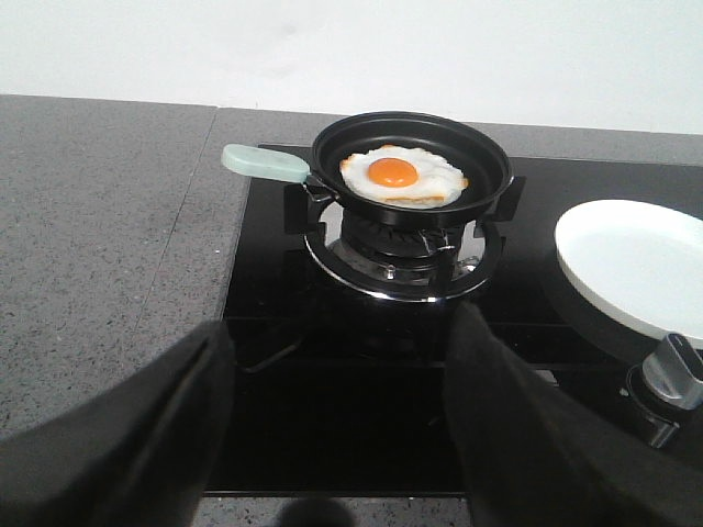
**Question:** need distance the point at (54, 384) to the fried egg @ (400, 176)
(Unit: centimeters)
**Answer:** 28.7 cm

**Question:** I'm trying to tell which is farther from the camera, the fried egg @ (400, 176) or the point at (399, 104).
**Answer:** The point at (399, 104)

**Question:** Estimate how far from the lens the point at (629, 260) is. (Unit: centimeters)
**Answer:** 48.7 cm

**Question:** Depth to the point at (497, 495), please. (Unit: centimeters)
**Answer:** 9.3 cm

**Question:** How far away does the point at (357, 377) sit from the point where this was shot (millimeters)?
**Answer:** 369 mm

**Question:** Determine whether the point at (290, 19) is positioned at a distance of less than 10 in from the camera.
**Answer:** No

